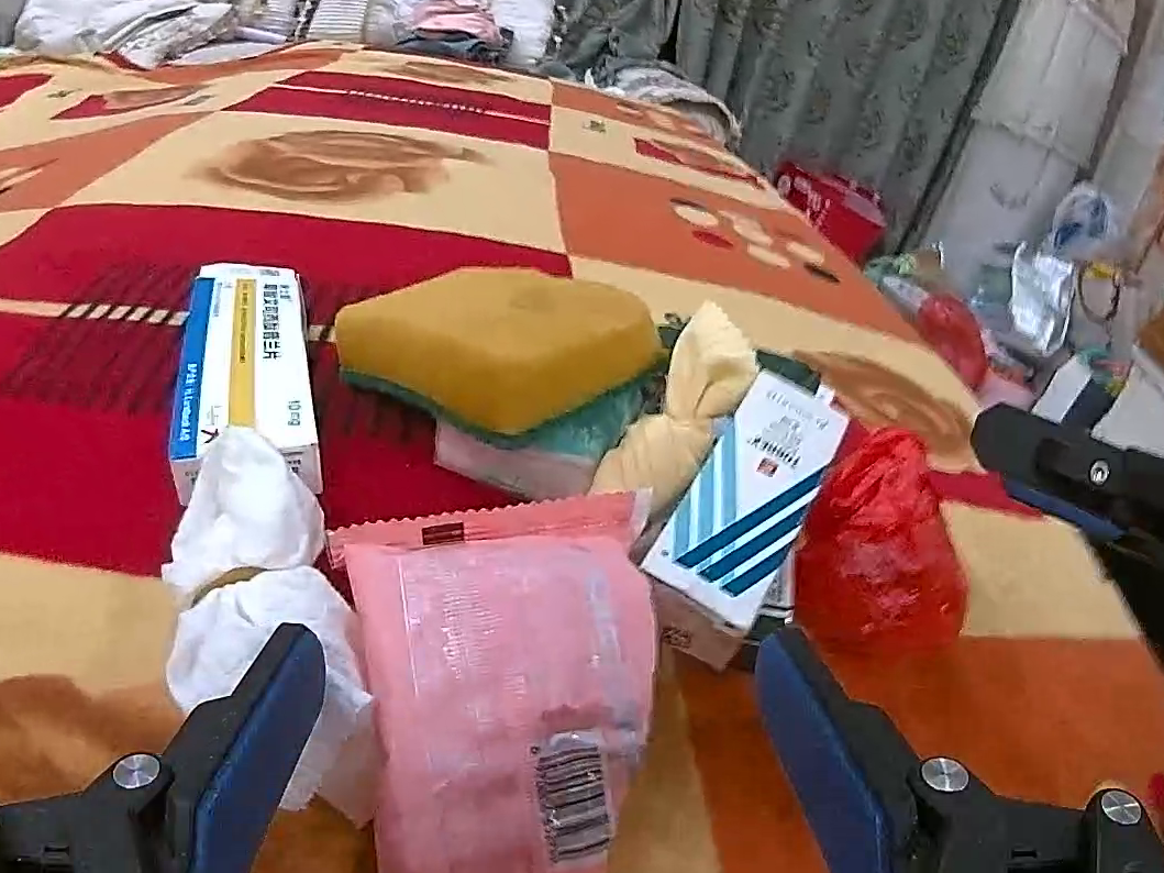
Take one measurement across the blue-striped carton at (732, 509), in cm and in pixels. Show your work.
True size ≈ 2.8 cm
Edges: (689, 487), (795, 542)
Size in pixels = √((795 - 689)² + (542 - 487)²) = 119 px
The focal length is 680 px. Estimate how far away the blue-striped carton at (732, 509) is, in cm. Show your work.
Depth = focal length × true size / size in pixels = 680 × 2.8 / 119 = 16.0 cm
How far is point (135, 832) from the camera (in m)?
0.060
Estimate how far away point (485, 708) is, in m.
0.123
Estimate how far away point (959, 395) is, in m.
0.403
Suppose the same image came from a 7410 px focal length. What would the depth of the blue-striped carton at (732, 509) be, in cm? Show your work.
Depth = focal length × true size / size in pixels = 7410 × 2.8 / 119 = 174.4 cm
